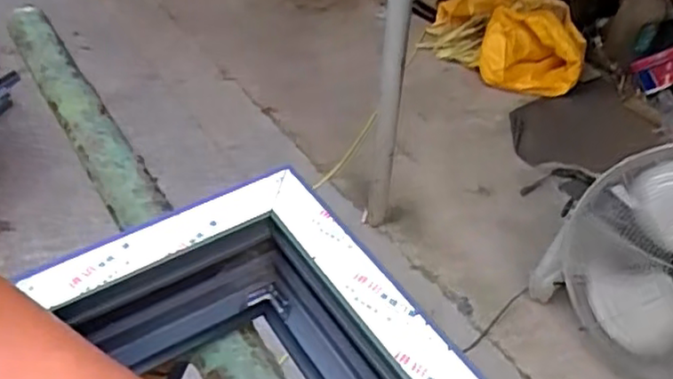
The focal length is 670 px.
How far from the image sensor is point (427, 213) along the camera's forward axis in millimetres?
1913

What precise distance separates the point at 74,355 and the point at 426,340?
0.194 metres

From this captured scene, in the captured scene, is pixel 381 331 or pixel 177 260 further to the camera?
pixel 177 260

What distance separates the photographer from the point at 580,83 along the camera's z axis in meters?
2.411

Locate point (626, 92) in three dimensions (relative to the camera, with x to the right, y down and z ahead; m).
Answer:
(1.032, -0.348, 2.451)

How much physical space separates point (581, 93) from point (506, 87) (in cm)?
26.8

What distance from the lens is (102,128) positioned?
2.131 feet

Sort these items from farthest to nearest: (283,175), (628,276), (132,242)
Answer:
(628,276), (283,175), (132,242)

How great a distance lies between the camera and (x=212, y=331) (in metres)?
0.480

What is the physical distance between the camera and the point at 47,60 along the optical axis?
75.7 cm

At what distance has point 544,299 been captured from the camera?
174.3 centimetres

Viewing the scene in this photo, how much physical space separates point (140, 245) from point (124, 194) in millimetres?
155

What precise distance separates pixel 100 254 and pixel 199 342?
0.102m

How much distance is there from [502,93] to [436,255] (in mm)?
769

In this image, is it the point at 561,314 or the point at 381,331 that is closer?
the point at 381,331

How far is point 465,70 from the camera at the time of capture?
2442 millimetres

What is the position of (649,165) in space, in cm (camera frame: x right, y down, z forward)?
(68.7, -5.6, 151.9)

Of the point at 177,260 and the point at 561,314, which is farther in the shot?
the point at 561,314

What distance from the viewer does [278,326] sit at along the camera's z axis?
1.621 feet

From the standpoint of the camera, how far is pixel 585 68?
8.048 ft

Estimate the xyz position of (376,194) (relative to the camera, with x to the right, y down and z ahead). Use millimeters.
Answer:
(110, 13, 1913)

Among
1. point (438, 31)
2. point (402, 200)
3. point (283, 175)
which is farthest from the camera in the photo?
point (438, 31)

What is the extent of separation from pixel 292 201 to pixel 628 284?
129.2cm
